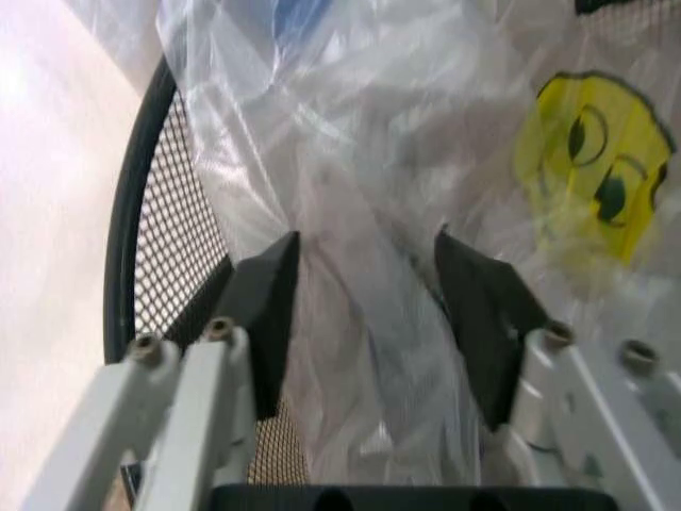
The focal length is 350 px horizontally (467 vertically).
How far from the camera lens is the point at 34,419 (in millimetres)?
426

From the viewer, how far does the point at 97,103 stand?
320mm

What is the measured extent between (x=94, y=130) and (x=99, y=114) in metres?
0.013

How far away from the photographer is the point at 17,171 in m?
0.306

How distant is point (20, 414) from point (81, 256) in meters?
0.180

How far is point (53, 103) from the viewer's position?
0.300 metres

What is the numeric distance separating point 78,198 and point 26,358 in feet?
0.530

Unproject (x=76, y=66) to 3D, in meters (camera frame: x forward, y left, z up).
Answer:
(0.299, 0.230, 0.125)

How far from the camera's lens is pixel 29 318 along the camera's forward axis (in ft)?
1.208

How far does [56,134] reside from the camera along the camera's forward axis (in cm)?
31.2

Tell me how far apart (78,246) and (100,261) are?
2.6 centimetres

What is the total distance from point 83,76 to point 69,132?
42 mm

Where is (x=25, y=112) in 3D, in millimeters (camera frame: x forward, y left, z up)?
(292, 267, 93)

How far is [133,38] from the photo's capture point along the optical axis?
24.5 cm

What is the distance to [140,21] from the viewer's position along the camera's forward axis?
249 millimetres

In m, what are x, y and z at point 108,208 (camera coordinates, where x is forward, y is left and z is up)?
(0.368, 0.248, 0.040)

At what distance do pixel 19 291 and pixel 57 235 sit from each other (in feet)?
0.192

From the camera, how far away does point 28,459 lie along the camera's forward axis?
446mm
